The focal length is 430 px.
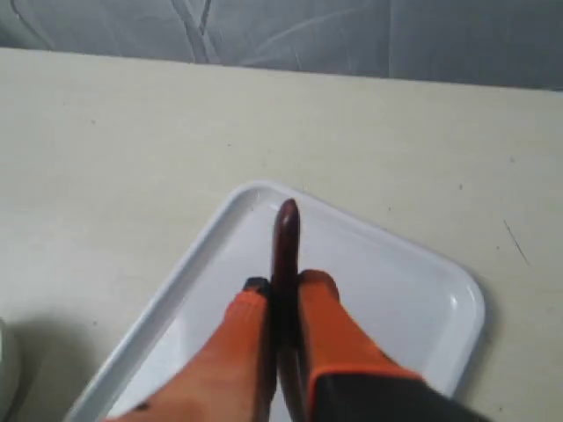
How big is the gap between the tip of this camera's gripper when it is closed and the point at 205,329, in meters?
0.188

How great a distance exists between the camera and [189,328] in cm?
29.4

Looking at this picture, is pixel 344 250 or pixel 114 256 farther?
pixel 114 256

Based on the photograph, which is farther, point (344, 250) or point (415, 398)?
point (344, 250)

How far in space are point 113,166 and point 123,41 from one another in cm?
32.8

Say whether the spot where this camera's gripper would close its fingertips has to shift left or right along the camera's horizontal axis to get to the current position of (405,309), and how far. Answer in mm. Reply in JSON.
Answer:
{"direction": "right", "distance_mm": 78}

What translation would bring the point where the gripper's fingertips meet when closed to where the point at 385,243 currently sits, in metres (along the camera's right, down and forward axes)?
(0.069, 0.000, 0.171)

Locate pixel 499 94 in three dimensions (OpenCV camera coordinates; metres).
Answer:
(0.171, -0.077, 0.341)

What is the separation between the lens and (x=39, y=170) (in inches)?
15.29

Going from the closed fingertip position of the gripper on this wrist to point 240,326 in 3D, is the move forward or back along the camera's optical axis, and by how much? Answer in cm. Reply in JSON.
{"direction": "back", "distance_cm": 3.1}

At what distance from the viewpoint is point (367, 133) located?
1.133 ft

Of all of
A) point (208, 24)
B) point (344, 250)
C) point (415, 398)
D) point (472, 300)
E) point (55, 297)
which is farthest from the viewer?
point (208, 24)

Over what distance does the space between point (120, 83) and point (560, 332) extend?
0.408 m

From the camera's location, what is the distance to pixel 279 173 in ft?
1.121

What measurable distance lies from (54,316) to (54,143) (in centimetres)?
16.4

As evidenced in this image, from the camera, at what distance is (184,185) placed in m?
0.353

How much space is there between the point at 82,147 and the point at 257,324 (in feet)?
1.175

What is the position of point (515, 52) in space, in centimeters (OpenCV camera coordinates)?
(23.5, -14.1, 43.9)

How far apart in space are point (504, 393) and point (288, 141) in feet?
0.734

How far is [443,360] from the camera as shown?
25.3cm

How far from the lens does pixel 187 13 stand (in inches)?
21.48

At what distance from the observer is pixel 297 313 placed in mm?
95

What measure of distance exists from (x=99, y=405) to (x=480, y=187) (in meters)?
0.293

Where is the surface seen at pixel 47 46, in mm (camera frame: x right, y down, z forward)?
(-363, -230, 685)

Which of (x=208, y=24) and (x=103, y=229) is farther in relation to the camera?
(x=208, y=24)

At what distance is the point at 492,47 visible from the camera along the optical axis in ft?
1.448

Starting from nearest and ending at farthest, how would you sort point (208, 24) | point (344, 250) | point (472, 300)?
point (472, 300) < point (344, 250) < point (208, 24)
